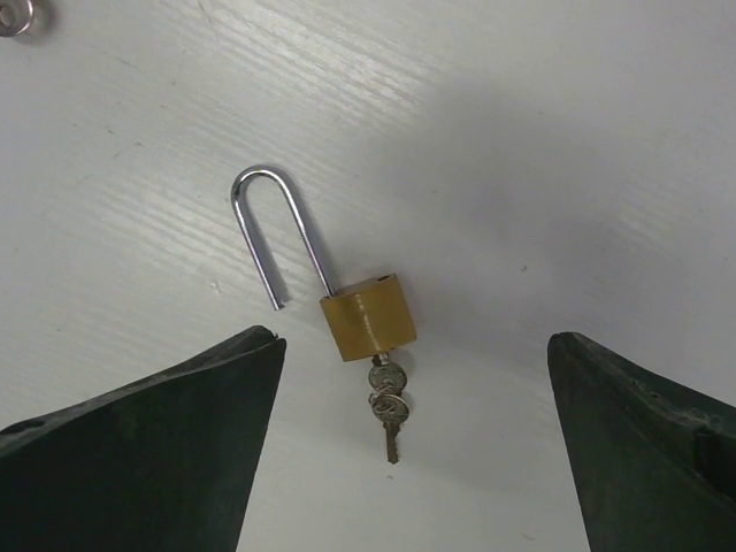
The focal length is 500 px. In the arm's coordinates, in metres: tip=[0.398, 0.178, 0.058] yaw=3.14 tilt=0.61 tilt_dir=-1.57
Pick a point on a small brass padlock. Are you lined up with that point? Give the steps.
Small brass padlock: pixel (368, 320)
Spot straight below the gripper: (415, 289)
Offset right in the picture: about -0.017 m
Offset up in the picture: about -0.007 m
Picture right, in the arm's axes = (cos(yaw), sin(yaw)) = (cos(3.14), sin(3.14)) = (-1.000, 0.002)
Picture up, in the arm's axes = (-sin(yaw), cos(yaw)) = (-0.002, -1.000)
Move = offset right * picture right + offset up * picture up = -0.017 * (-1.000, 0.002) + (-0.007) * (-0.002, -1.000) = (0.017, 0.007) m
Target = tip + move = (0.398, 0.178) + (0.017, 0.007) = (0.415, 0.185) m
Length of the move = sqrt(0.017^2 + 0.007^2) = 0.018 m
Lined up (within 0.02 m)? 0.018 < 0.02, so yes
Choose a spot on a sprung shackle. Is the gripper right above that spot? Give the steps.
Sprung shackle: pixel (299, 219)
Spot straight below the gripper: (415, 289)
Offset right in the picture: about -0.043 m
Offset up in the picture: about 0.028 m
Picture right, in the arm's axes = (cos(yaw), sin(yaw)) = (cos(3.14), sin(3.14)) = (-1.000, 0.002)
Picture up, in the arm's axes = (-sin(yaw), cos(yaw)) = (-0.002, -1.000)
Move = offset right * picture right + offset up * picture up = -0.043 * (-1.000, 0.002) + 0.028 * (-0.002, -1.000) = (0.043, -0.028) m
Target = tip + move = (0.398, 0.178) + (0.043, -0.028) = (0.441, 0.150) m
Length of the move = sqrt(0.043^2 + (-0.028)^2) = 0.051 m
Lined up (within 0.02 m)? 0.051 >= 0.02, so no
